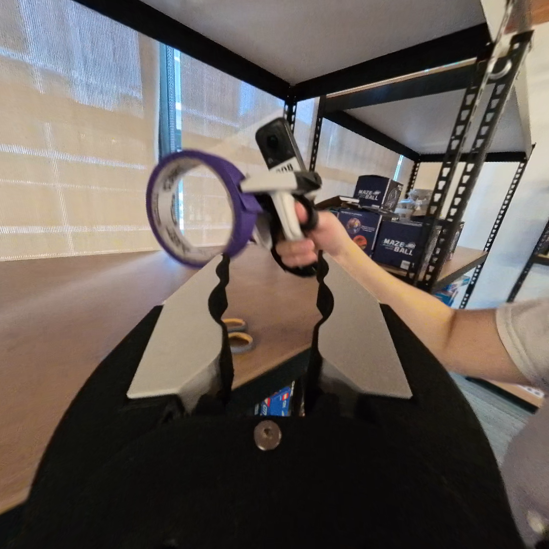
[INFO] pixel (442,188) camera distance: 22.8 inches
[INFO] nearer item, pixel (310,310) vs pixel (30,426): Pixel (30,426)
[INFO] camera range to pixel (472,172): 25.2 inches
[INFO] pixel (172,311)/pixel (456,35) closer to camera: Pixel (172,311)
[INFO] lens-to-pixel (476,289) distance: 94.7 inches
